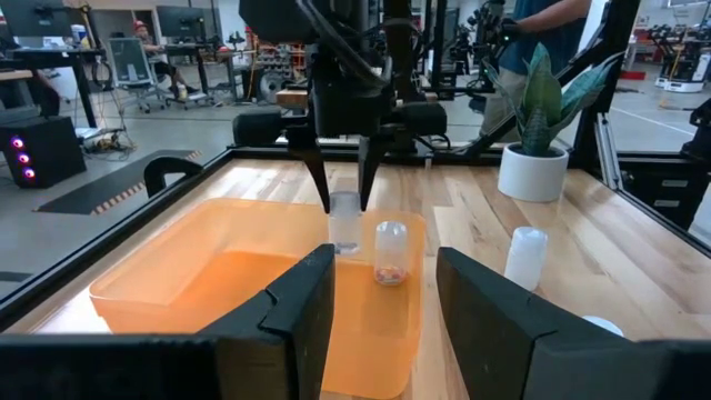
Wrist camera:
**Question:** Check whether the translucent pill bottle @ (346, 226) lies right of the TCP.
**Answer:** no

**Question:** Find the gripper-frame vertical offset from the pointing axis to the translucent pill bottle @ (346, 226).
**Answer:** 9 cm down

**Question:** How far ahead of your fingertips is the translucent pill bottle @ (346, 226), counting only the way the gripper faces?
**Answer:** 24 cm

